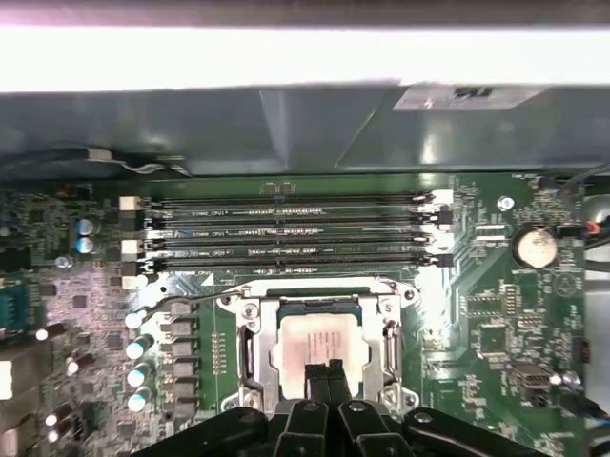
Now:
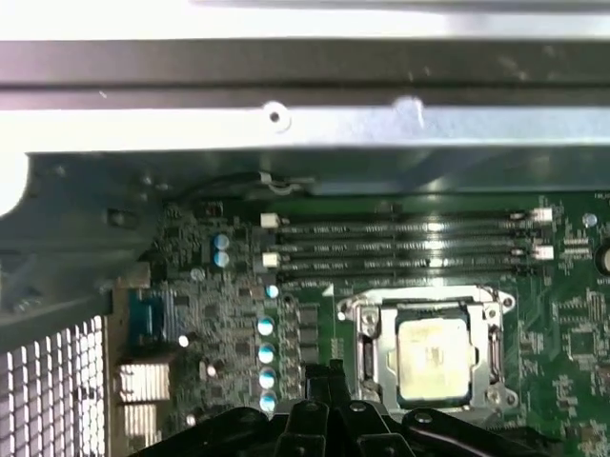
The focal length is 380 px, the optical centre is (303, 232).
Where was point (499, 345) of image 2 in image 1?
[396, 341]
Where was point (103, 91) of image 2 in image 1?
out of view
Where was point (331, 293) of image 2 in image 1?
[211, 283]
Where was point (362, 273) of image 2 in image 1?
[245, 262]
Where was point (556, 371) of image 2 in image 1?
[462, 370]
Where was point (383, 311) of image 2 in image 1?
[264, 304]
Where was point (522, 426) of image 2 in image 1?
hidden
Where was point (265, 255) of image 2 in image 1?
[125, 242]
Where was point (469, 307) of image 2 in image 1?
[361, 299]
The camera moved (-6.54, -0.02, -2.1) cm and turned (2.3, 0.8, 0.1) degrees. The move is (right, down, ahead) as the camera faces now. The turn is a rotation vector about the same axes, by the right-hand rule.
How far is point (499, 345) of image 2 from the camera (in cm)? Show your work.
Match in image 1: (396, 341)
Lens distortion: small
Without the rotation = (396, 341) rotated by (-2.3, -0.8, -0.1) degrees = (392, 357)
Disparity in x = 392 - 499 = -107 px
Pixels from centre = 392 - 303 = 89 px
Depth = (focal length * move right - pixels from centre * move ahead) / disparity = (380 * (-6.54) - 89 * (-2.1)) / (-107) = (-2485.2 - (-186.9)) / (-107) = -2298.3 / (-107) = 21.5 cm
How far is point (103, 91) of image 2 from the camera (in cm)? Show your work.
Match in image 1: out of view, so can't triangulate
Estimated depth ~ 6.2 cm
